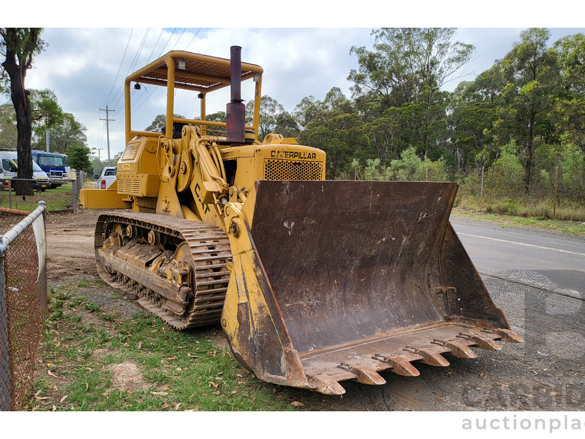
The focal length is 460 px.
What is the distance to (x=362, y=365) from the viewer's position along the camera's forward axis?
311 cm

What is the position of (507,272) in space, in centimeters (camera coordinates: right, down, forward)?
(334, 82, 717)

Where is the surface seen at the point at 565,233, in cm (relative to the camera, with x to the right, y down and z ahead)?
(728, 38, 1236)

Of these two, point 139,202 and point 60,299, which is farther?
point 139,202

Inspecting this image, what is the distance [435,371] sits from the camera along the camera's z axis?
11.9ft

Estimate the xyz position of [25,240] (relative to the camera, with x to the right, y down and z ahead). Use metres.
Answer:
(-2.33, 0.19, 3.92)

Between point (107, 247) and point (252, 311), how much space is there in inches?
171

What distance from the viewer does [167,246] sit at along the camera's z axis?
17.6 feet

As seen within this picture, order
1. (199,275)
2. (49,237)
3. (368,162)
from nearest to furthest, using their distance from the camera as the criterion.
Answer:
(199,275) < (49,237) < (368,162)

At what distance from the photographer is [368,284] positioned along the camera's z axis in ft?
13.7

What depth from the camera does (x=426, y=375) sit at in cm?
354

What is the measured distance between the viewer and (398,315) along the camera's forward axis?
411 cm

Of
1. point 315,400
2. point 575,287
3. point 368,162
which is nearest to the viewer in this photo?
point 315,400

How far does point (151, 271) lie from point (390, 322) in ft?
8.48

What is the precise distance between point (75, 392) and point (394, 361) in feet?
7.29

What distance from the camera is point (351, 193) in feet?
12.6

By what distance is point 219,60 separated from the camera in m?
5.92

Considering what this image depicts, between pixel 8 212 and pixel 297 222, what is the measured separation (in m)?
3.84

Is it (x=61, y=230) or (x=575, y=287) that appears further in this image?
(x=61, y=230)

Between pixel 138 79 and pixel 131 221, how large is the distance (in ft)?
7.57

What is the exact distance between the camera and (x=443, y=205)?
4.40 meters

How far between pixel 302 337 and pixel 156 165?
365cm

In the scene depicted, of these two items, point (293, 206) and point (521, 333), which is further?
point (521, 333)
